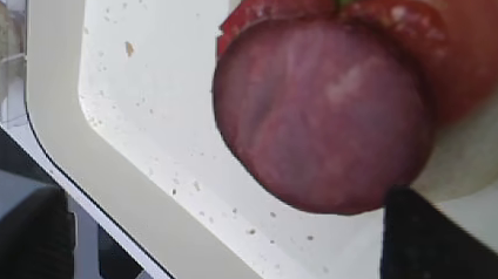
**Question:** How far does the hand have to reach forward to get level with the tomato slice at (436,0) in mm?
**Answer:** 29 mm.

**Question:** Tell me how to nudge the arm so it's aiming right at the tomato slice at (436,0). I need it in mm.
**Answer:** 48 mm to the right, 42 mm up.

